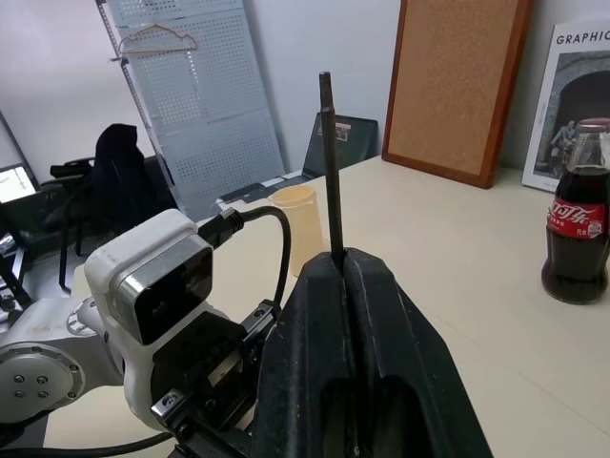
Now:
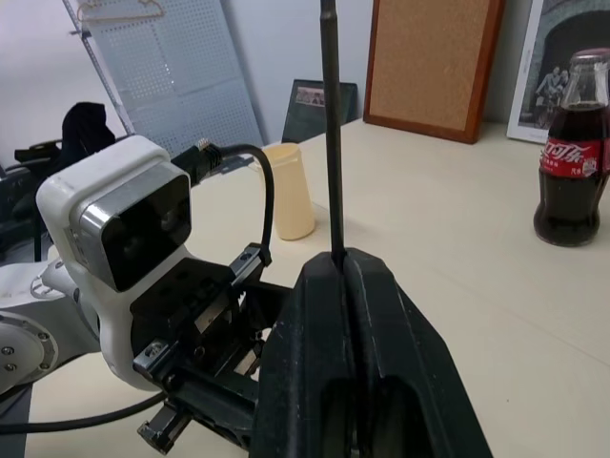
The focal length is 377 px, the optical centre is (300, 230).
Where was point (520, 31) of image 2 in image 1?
[537, 83]
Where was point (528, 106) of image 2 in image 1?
[543, 156]
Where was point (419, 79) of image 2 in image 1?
[437, 123]
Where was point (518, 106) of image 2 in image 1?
[534, 155]
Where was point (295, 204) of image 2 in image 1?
[309, 244]
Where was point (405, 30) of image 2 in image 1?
[425, 76]
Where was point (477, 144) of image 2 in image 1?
[492, 189]
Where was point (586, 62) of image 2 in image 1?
[590, 131]
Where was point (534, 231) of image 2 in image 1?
[541, 286]
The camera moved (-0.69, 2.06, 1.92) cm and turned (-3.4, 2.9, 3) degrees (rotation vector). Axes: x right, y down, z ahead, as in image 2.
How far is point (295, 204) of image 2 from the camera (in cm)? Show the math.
Same point in image 1: (309, 244)
Lens distortion: small
Without the rotation = (309, 244) rotated by (3.4, -2.9, -3) degrees = (290, 222)
Disparity in y = 222 - 204 = 18 px
Pixels from centre = 222 - 230 = -8 px
Depth = (focal length * move down - pixels from centre * move ahead) / disparity = (377 * 2.06 - (-8) * 1.92) / 18 = (776.62 - (-15.36)) / 18 = 791.98 / 18 = 44.0 cm
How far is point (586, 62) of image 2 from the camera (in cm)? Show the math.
Same point in image 1: (590, 131)
Lens distortion: small
Without the rotation = (590, 131) rotated by (3.4, -2.9, -3) degrees = (560, 96)
Disparity in y = 96 - 62 = 34 px
Pixels from centre = 96 - 230 = -134 px
Depth = (focal length * move down - pixels from centre * move ahead) / disparity = (377 * 2.06 - (-134) * 1.92) / 34 = (776.62 - (-257.28)) / 34 = 1033.9 / 34 = 30.4 cm
